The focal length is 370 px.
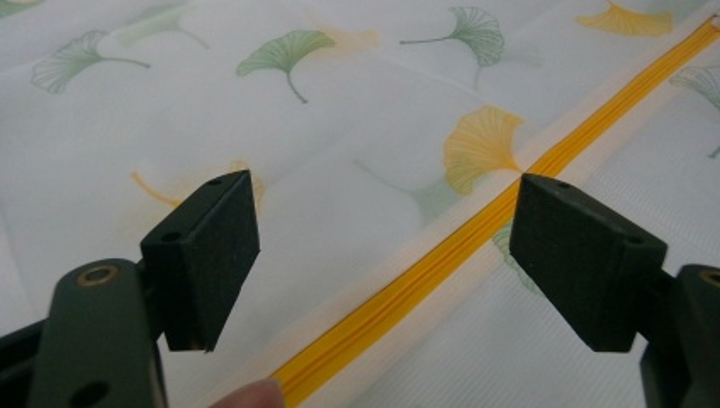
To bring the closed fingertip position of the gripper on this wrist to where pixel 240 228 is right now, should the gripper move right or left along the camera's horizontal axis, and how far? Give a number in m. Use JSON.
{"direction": "left", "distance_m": 0.035}

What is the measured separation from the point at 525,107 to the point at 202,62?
17.8cm

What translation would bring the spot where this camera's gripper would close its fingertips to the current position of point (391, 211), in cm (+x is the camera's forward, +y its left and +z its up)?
(4.7, -0.8, -0.8)

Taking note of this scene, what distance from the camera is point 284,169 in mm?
167

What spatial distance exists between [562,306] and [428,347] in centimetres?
5.3

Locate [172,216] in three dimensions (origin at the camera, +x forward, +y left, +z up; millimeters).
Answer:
(78, 40, -3)

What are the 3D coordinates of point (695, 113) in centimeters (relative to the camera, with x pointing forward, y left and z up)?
(18.2, -16.6, 4.5)

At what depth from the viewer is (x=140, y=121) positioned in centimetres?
18.4

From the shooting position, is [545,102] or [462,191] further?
[545,102]

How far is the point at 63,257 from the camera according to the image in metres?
0.14

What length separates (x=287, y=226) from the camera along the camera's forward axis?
5.93 inches

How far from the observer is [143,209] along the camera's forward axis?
0.16 meters

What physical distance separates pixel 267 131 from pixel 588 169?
5.88 inches

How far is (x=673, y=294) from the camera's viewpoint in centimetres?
6.6

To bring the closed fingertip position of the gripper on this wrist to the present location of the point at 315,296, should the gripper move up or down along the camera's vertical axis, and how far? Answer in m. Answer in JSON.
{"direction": "down", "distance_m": 0.038}

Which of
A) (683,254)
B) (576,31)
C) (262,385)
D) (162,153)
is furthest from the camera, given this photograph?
(576,31)

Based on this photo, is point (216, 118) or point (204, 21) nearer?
point (216, 118)

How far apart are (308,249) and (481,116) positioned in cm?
10.8

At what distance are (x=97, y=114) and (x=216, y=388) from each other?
15.4 centimetres

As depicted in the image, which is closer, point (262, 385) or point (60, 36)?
point (262, 385)

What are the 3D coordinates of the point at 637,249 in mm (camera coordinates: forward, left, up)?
(69, -53, -8)

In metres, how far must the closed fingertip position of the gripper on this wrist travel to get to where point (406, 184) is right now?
0.06

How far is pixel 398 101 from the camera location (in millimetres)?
189

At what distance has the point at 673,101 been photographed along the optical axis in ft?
0.61

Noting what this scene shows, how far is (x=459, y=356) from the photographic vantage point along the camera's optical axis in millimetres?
124

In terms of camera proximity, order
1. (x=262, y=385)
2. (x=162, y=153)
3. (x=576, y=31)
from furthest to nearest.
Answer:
(x=576, y=31) → (x=162, y=153) → (x=262, y=385)

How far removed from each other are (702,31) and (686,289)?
23.9 cm
